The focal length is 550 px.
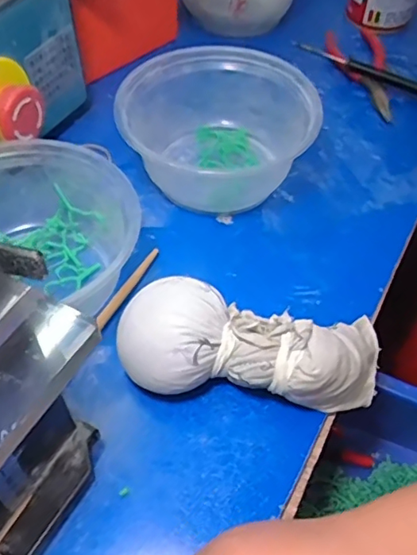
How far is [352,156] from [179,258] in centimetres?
16.7

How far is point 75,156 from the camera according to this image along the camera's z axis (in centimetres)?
35.1

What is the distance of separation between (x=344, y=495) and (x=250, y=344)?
198mm

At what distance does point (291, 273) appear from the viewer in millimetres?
373

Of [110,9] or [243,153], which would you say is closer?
[243,153]

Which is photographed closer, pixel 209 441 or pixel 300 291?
pixel 209 441

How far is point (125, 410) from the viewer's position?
30.8 cm

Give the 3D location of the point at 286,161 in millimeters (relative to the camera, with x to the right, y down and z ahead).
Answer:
(54, -78, 389)

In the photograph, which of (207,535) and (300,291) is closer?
(207,535)

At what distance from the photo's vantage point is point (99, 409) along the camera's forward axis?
309mm

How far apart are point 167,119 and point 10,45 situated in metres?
0.118

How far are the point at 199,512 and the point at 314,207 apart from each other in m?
0.234

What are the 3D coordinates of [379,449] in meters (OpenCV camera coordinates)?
(0.138, 0.139, 0.433)

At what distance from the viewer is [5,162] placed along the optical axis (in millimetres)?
361

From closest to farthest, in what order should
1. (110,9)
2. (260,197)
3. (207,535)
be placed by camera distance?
1. (207,535)
2. (260,197)
3. (110,9)

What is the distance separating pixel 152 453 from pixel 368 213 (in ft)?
0.766

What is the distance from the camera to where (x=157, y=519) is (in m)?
0.272

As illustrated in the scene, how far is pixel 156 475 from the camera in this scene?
0.938 ft

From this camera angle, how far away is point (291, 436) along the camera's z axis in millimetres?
299

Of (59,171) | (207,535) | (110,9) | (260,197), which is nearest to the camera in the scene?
(207,535)

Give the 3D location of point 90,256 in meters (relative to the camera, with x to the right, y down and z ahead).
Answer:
(-0.078, -0.013, 0.371)

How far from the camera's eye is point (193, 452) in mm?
292

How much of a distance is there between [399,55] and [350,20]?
66 millimetres
